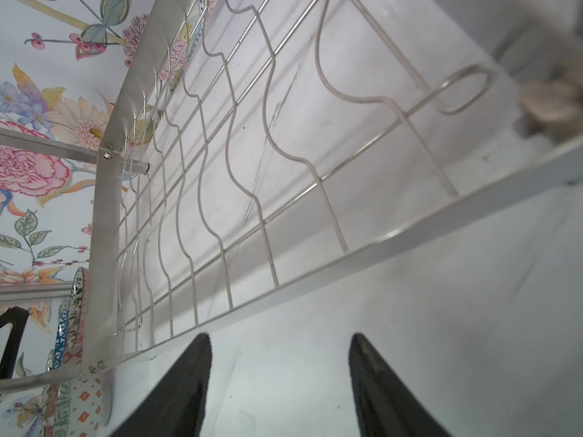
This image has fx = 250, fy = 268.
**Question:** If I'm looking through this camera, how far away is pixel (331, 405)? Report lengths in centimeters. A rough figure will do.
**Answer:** ~14 centimeters

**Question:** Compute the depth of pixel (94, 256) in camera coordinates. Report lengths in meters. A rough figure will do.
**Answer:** ~0.28 meters

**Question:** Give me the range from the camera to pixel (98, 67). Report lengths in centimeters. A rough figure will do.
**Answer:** ~34 centimeters

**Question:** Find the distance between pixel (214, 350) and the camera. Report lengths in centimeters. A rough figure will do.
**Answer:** ~21 centimeters

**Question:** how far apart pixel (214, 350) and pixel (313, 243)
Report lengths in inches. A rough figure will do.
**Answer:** ~5 inches

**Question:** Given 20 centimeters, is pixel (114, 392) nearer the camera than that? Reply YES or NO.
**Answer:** NO

